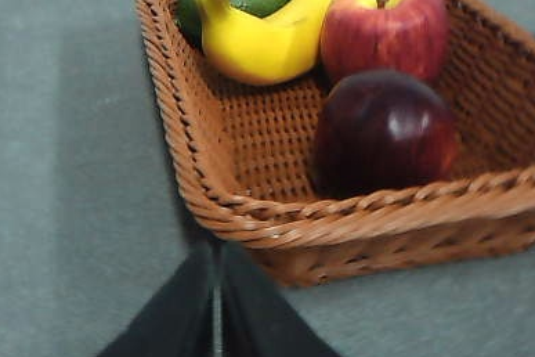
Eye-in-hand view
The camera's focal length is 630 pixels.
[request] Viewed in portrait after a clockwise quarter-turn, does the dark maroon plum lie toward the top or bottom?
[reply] bottom
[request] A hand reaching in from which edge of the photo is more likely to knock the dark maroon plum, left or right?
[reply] right
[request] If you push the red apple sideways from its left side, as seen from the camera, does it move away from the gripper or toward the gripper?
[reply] away from the gripper
